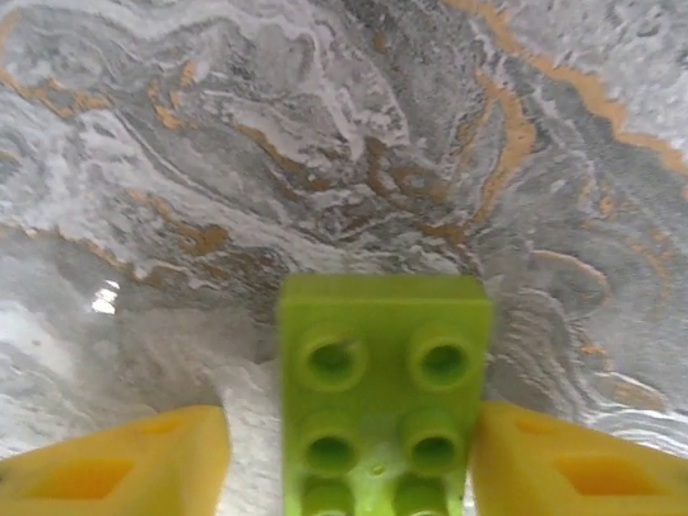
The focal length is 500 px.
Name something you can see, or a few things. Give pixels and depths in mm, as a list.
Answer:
- lime green brick (381, 407): 79 mm

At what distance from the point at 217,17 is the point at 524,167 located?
0.050m

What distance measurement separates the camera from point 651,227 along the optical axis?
0.265ft

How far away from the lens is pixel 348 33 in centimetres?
6.9

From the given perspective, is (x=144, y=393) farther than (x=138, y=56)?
Yes

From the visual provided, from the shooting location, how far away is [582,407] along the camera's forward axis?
9.3 centimetres

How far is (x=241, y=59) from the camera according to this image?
69mm

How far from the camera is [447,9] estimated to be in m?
0.068

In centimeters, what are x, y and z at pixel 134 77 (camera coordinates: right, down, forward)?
(-3.0, -2.6, 7.0)

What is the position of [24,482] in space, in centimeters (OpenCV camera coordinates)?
(-4.0, 2.8, 6.3)

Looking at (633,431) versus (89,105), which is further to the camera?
(633,431)

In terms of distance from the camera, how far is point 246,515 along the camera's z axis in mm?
100

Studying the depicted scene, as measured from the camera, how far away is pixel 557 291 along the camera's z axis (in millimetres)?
84

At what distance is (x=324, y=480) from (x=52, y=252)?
58 mm

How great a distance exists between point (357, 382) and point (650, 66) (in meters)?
0.063

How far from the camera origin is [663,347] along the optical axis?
89 millimetres

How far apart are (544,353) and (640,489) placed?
2.7 cm

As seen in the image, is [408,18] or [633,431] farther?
[633,431]
